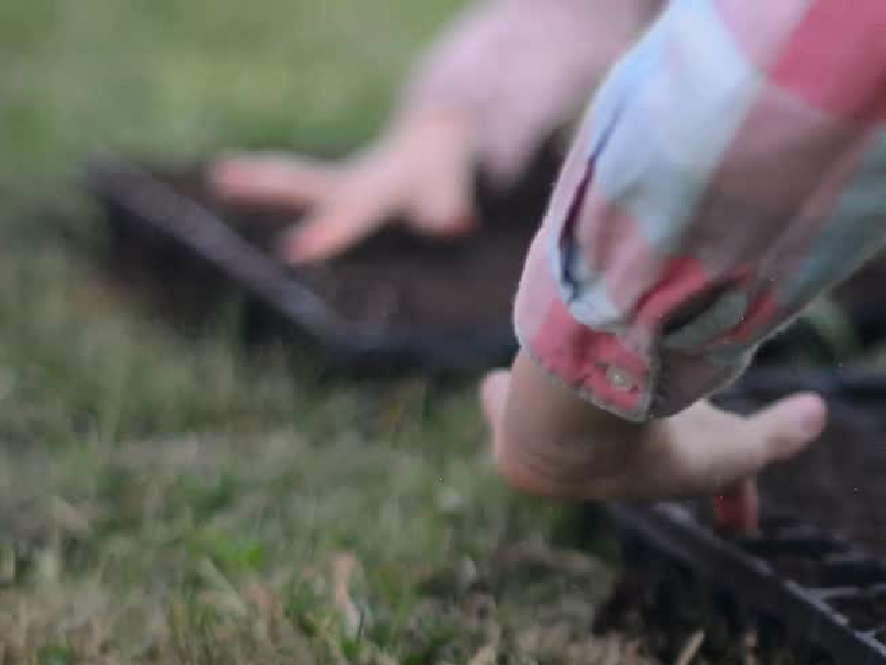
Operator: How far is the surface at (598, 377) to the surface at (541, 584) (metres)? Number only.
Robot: 0.304
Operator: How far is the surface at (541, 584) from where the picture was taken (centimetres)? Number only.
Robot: 128.5
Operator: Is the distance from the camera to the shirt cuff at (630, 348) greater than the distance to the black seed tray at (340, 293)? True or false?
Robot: false
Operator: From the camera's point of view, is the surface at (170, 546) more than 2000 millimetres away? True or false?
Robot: false
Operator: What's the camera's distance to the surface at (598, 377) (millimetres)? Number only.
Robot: 998
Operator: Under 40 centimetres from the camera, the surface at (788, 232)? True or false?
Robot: false
